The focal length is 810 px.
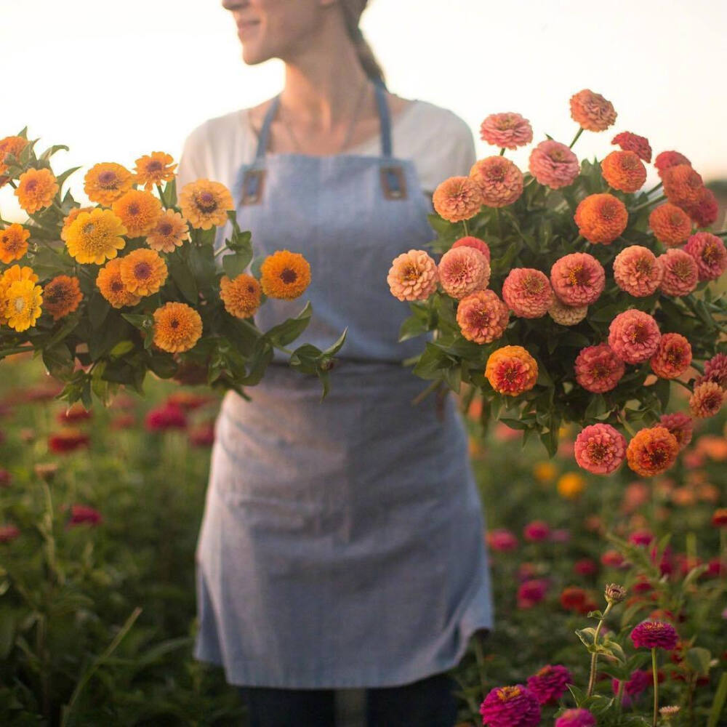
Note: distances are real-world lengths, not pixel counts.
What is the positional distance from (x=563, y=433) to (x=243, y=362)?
5.17ft

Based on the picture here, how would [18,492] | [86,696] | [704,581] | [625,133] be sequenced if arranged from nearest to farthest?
1. [625,133]
2. [86,696]
3. [704,581]
4. [18,492]

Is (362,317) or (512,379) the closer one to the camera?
(512,379)

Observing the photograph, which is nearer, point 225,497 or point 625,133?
point 625,133

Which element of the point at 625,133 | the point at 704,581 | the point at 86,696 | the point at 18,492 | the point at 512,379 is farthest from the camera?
the point at 18,492

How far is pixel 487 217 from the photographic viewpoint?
1041mm

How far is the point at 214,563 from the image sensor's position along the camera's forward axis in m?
1.51

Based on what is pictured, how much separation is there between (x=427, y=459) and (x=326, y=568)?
0.27m

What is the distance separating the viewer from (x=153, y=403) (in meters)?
3.48

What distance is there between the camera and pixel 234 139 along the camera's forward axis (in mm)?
1524

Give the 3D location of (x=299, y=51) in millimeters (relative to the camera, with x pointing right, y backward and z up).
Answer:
(-113, -1421, 545)

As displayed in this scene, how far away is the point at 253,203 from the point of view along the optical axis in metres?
1.41

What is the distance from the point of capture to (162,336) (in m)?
0.94

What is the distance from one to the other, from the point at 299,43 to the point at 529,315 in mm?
768

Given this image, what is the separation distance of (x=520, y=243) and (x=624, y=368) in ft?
0.66

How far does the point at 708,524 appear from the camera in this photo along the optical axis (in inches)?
103

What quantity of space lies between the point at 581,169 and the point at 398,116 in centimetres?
54

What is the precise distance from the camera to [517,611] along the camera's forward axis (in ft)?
6.53

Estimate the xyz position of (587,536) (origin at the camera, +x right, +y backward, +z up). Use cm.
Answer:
(75, -273, -58)

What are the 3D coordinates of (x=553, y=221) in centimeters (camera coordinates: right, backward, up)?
(24, -104, 18)

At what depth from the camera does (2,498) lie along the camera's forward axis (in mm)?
1966

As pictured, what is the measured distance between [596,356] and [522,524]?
80.9 inches

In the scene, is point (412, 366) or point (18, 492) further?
point (18, 492)
